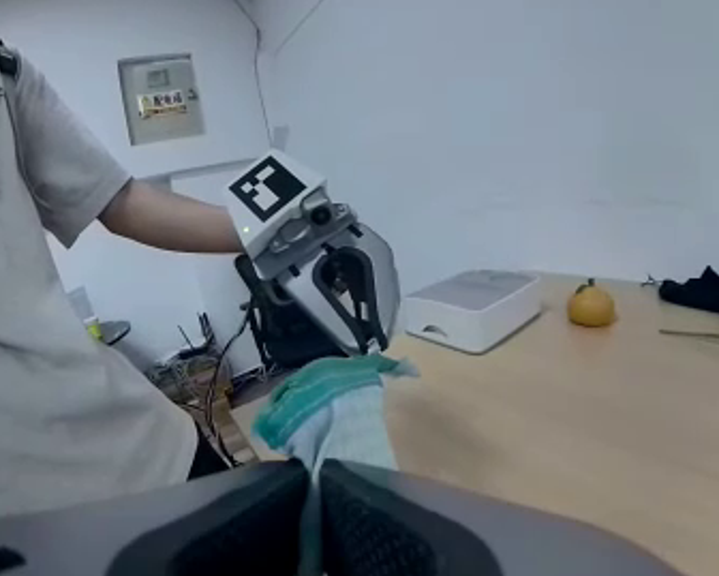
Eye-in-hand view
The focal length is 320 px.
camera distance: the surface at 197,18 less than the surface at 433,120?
no
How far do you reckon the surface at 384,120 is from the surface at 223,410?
approximately 1.79m
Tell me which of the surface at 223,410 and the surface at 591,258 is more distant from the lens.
the surface at 223,410
